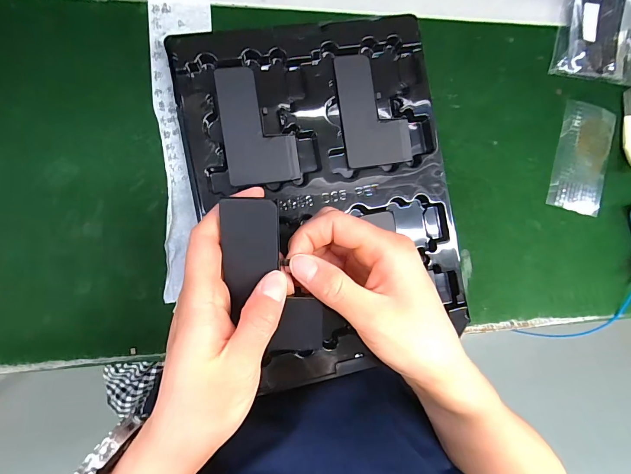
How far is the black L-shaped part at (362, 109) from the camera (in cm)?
29.8
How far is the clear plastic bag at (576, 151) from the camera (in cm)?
35.0
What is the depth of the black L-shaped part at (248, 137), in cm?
28.3
